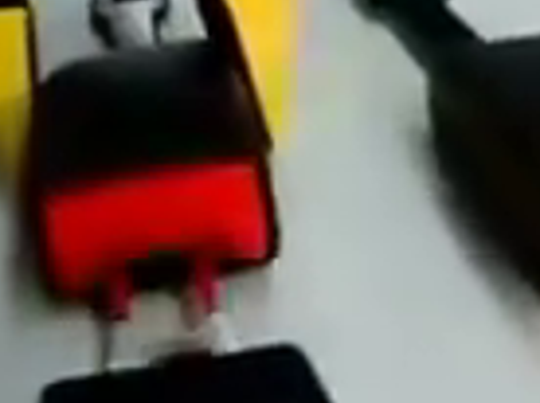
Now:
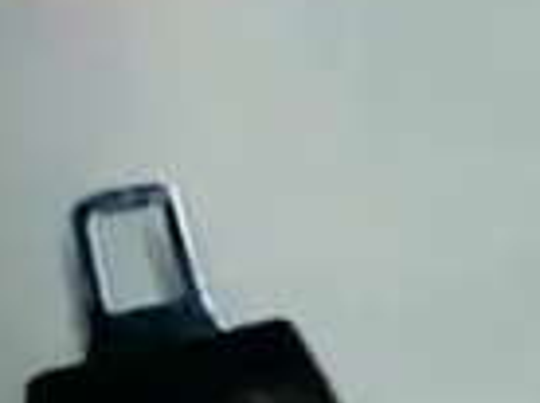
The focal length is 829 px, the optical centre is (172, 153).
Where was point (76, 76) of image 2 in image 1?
out of view
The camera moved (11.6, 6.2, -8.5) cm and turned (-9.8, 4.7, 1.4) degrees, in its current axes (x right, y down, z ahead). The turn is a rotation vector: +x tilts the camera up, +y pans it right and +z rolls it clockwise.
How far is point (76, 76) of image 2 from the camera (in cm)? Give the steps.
Match in image 1: out of view, so can't triangulate
Estimated depth ≈ 21.3 cm
